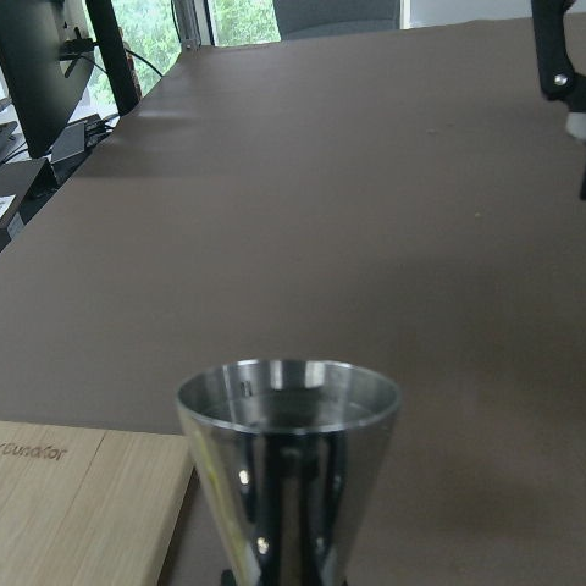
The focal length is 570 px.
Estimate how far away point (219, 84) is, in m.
1.003
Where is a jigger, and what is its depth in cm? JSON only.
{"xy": [287, 436], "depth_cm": 9.6}
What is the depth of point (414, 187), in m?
0.622
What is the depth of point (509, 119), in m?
0.722
